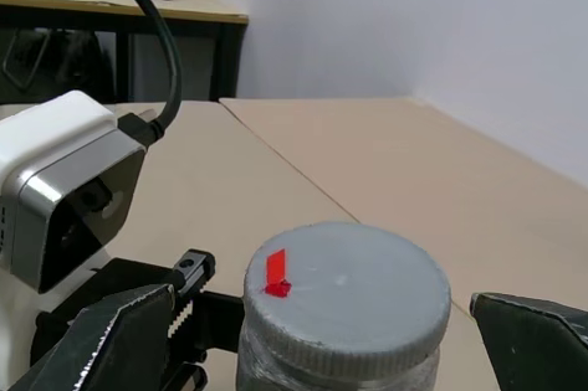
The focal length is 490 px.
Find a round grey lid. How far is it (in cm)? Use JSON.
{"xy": [363, 310], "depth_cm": 10.6}
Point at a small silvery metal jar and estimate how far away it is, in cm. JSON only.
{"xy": [338, 348], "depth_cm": 9.7}
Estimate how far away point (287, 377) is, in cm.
11.1
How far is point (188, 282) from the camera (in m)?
0.17
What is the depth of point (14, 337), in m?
0.15
